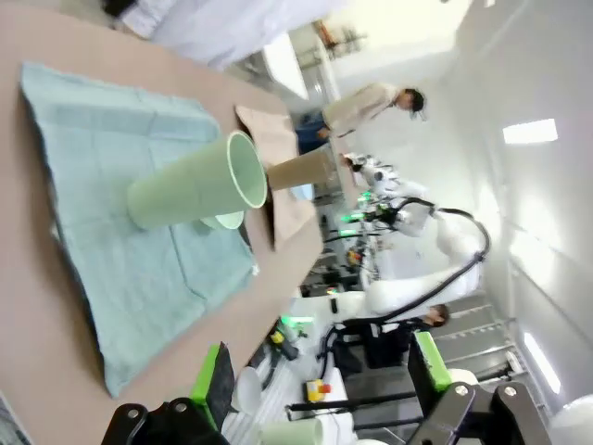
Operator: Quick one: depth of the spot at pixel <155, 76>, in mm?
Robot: ~484 mm.
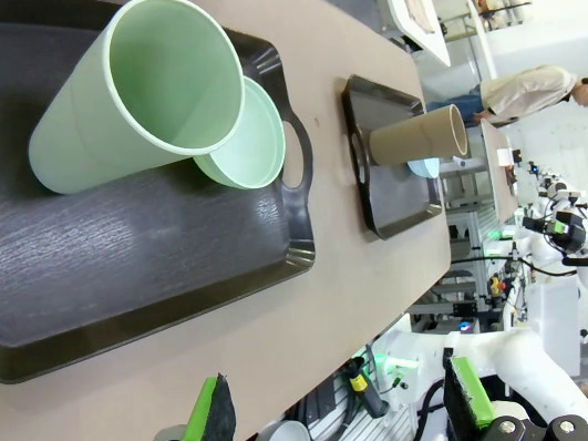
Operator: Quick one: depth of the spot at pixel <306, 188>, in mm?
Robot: ~504 mm.
